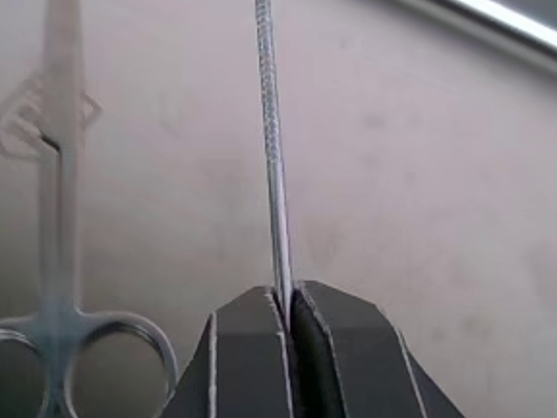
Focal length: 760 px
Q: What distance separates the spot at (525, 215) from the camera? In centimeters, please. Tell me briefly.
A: In camera coordinates, the spot at (525, 215) has a depth of 15.6 cm.
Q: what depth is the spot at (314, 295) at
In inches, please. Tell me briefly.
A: Measured from the camera, the spot at (314, 295) is 3.4 in away.
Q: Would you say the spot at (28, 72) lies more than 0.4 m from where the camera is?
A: no
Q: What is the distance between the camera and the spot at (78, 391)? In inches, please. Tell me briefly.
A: The distance from the camera to the spot at (78, 391) is 4.8 in.
